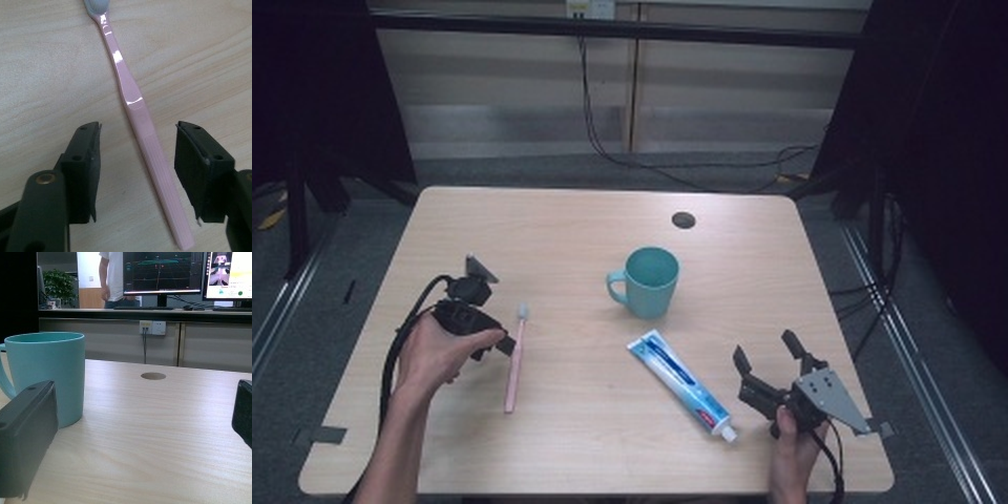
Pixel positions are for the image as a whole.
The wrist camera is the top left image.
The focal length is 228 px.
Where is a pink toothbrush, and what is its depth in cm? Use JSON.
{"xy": [141, 119], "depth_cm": 14.4}
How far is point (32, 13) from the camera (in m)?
0.124
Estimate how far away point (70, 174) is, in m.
0.074
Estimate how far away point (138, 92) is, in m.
0.142
